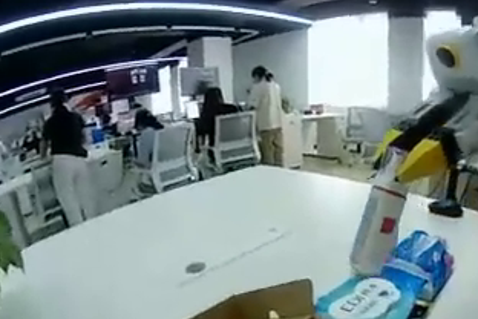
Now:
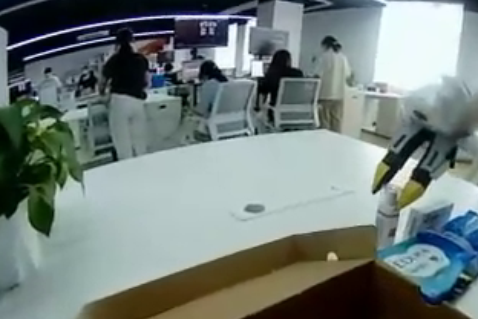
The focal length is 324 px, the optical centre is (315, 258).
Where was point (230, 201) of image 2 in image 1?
[172, 262]
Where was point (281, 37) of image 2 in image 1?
[211, 74]
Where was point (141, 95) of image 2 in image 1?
[82, 153]
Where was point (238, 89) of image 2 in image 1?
[175, 134]
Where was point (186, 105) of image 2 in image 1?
[128, 156]
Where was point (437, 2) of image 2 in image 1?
[361, 14]
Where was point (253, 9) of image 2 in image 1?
[183, 49]
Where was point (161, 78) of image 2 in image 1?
[101, 132]
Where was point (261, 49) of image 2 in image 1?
[194, 89]
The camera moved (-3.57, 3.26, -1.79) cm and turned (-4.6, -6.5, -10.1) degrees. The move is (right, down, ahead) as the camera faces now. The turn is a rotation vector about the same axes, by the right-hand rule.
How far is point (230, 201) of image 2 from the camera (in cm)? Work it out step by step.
In image 1: (172, 262)
Lens distortion: too large to triangulate
Depth ≈ 64.4 cm
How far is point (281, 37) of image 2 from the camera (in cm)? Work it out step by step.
In image 1: (211, 74)
Lens distortion: too large to triangulate
Depth ≈ 311.0 cm
